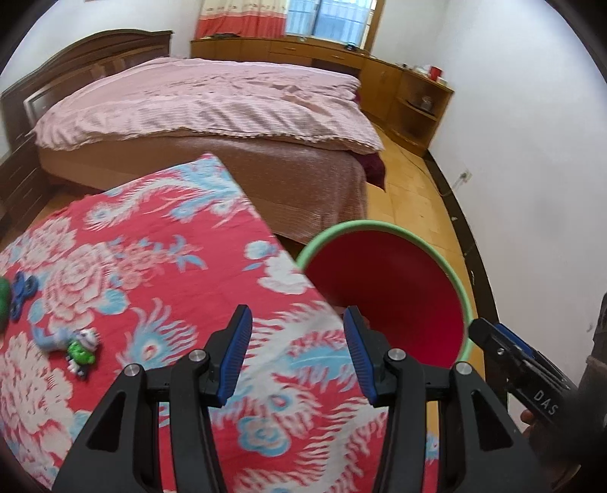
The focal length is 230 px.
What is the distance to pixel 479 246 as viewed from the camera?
3.388 ft

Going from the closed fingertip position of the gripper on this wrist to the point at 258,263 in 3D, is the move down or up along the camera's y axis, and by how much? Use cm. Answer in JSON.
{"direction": "up", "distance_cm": 2.3}

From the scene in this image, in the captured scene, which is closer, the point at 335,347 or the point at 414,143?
the point at 335,347

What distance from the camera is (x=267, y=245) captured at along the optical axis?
0.773ft

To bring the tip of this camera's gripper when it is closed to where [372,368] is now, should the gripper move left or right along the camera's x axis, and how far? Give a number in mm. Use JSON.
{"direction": "right", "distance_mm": 25}

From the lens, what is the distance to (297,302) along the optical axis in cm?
20.0

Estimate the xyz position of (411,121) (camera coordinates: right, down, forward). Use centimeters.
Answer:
(115.0, -134.4, 195.1)

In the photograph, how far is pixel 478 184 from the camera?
1108 mm

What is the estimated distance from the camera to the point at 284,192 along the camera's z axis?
66.6 centimetres

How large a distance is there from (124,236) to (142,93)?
4.051ft

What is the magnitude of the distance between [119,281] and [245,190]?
0.544m

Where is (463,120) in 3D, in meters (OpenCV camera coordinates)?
(1.274, -1.028, 1.280)

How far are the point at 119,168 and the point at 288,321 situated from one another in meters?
0.938

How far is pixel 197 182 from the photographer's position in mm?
284

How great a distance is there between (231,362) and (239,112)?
727mm

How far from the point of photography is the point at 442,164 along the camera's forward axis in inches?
62.96

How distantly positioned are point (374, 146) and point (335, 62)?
2.362 m

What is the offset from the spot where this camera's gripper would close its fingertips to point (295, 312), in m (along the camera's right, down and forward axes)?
(-0.004, 0.017, 0.064)

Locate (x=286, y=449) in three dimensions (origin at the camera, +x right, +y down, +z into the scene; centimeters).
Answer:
(-1.0, 14.1, 12.0)

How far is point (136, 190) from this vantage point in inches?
10.15

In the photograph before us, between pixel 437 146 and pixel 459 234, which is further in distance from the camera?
pixel 437 146

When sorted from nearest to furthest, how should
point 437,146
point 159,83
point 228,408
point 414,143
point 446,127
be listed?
point 228,408 < point 159,83 < point 446,127 < point 437,146 < point 414,143

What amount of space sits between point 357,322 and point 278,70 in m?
1.757

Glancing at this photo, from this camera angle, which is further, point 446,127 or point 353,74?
point 353,74

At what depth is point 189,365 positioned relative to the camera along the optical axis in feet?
0.223

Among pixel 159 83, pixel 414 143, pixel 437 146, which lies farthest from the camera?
pixel 414 143

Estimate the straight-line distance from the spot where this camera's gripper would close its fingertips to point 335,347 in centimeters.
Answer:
7.1
